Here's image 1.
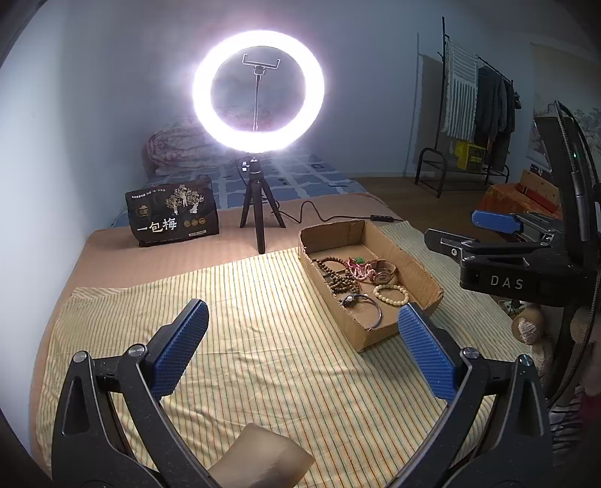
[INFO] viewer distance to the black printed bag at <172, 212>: 49.8 centimeters
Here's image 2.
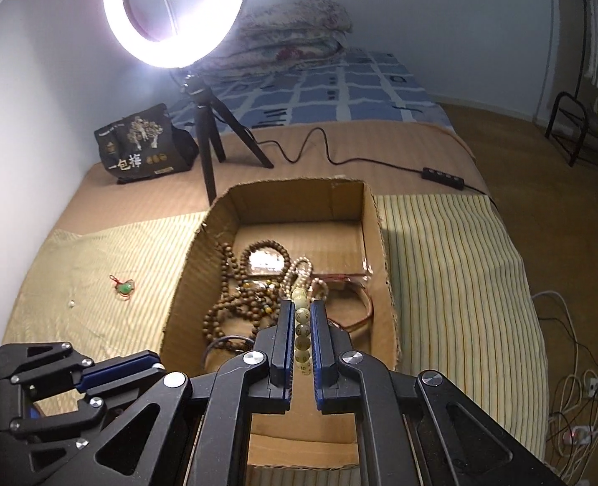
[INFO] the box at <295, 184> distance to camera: 27.5 centimeters
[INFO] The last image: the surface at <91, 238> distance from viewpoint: 37.7 centimeters
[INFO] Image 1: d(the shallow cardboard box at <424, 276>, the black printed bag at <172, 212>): 55.8 centimeters
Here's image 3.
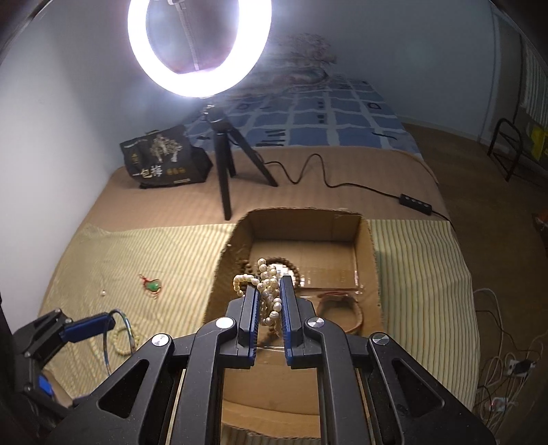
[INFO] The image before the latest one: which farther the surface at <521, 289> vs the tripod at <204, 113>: the tripod at <204, 113>
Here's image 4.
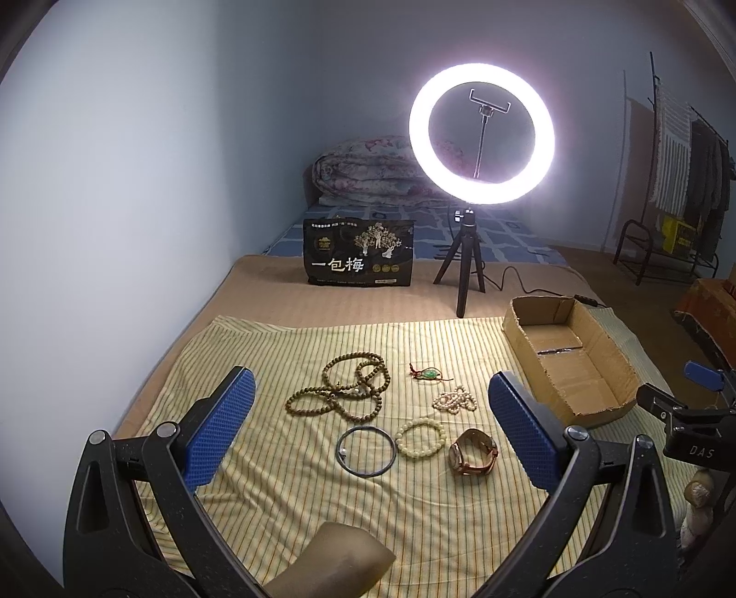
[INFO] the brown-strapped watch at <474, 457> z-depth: 27.8 centimeters
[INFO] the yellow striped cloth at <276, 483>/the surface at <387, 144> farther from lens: the surface at <387, 144>
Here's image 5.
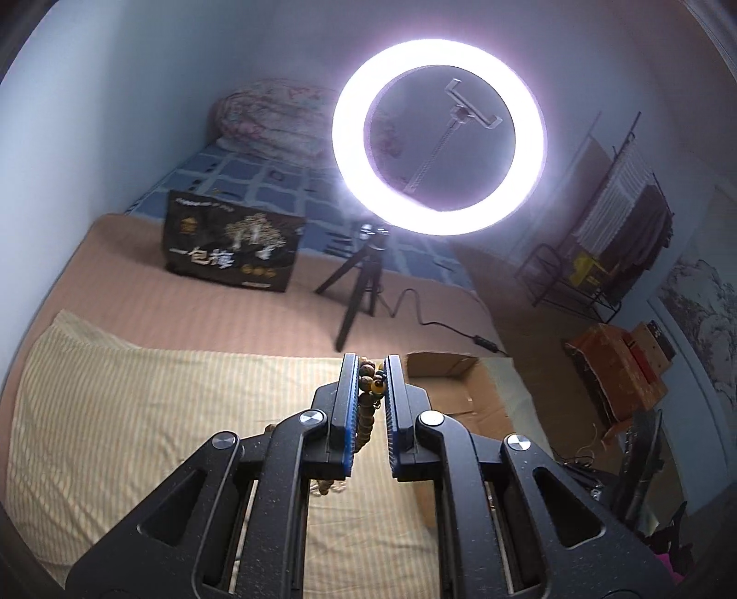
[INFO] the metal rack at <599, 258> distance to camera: 172.8 centimeters
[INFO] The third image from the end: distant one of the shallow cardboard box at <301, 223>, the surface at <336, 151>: the surface at <336, 151>
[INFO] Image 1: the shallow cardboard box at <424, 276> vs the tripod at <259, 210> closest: the shallow cardboard box
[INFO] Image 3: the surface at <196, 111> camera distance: 98.3 centimeters
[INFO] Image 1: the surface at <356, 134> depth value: 178.8 centimeters
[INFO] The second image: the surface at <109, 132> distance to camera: 39.8 centimeters
